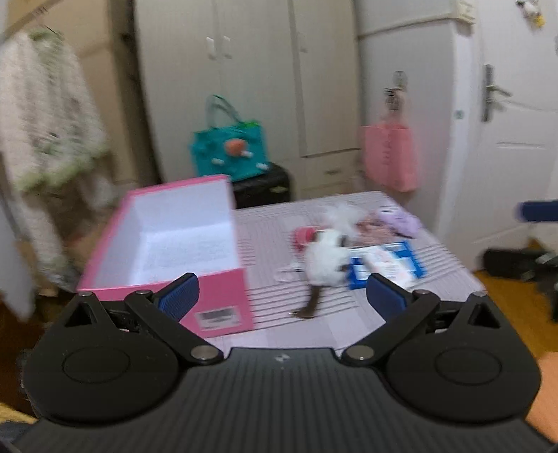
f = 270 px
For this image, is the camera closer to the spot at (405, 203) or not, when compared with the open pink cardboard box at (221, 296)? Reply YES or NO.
NO
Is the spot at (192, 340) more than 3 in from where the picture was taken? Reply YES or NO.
NO
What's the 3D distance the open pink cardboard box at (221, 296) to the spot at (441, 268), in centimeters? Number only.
34.2
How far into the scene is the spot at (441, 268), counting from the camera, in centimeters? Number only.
37.2
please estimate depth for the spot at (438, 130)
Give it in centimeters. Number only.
77.1
